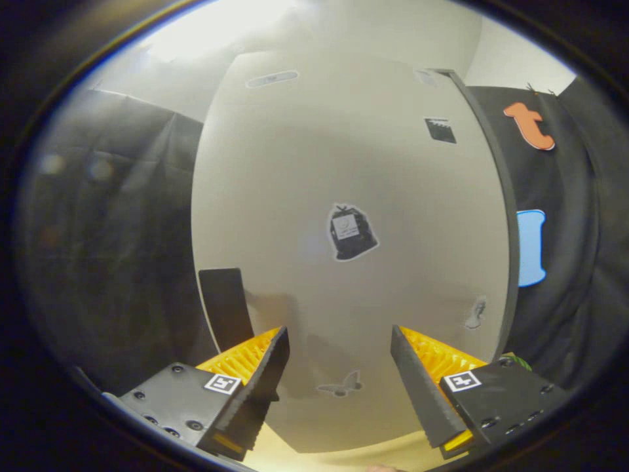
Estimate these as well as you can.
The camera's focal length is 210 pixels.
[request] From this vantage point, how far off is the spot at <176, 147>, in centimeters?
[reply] Maybe 59.6 cm.
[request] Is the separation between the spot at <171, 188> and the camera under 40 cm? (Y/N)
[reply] N
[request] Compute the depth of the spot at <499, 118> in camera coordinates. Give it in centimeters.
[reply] Looks like 45.6 cm.
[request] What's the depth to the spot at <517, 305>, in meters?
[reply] I'd say 0.466 m.
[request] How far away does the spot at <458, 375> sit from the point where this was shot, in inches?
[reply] The camera is 2.2 in from the spot at <458, 375>.
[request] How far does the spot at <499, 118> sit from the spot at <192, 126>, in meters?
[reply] It comes to 1.186 m.
